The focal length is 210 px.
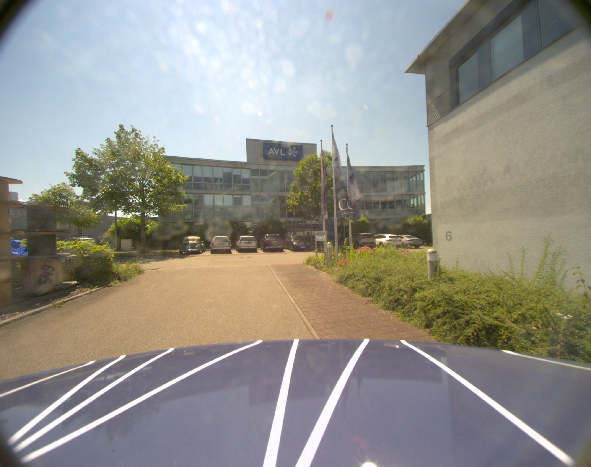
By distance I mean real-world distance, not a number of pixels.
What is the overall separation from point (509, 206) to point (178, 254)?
67.5ft

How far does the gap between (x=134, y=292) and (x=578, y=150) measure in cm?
1227

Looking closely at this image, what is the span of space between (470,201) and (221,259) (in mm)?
13860

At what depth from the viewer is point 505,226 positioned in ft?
20.9

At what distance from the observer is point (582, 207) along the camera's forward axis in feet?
15.9

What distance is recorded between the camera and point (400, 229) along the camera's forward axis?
28872mm

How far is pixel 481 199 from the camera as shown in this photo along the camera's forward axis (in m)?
7.03

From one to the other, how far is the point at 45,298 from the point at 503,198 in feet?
42.8

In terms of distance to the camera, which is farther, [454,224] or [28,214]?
[454,224]

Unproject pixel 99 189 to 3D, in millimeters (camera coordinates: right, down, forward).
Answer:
(-14027, -3269, 14762)

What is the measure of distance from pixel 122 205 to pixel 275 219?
1439 centimetres

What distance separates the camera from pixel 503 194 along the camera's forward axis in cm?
638

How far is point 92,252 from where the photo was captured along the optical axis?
270 inches

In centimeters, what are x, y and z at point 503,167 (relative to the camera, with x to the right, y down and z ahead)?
(635, -210, 638)

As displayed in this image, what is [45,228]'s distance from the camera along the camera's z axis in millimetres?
5485

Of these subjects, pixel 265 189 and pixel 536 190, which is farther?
pixel 265 189

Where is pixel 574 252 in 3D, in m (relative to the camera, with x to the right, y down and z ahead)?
(6.67, 0.40, 4.98)

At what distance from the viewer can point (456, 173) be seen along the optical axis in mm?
7889

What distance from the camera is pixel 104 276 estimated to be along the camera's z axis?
687 centimetres

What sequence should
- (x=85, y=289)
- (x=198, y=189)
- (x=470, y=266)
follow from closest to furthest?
(x=85, y=289) < (x=470, y=266) < (x=198, y=189)

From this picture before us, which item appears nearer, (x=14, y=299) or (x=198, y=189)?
(x=14, y=299)

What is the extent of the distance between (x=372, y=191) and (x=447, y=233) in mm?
24657

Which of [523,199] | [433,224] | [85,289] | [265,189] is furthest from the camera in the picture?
[265,189]
